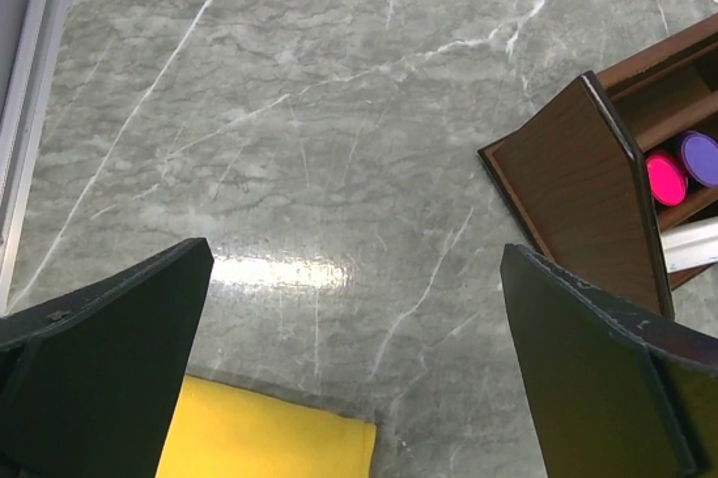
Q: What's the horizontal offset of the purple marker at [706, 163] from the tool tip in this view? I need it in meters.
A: right 0.155
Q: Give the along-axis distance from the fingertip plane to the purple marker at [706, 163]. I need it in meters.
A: 0.076
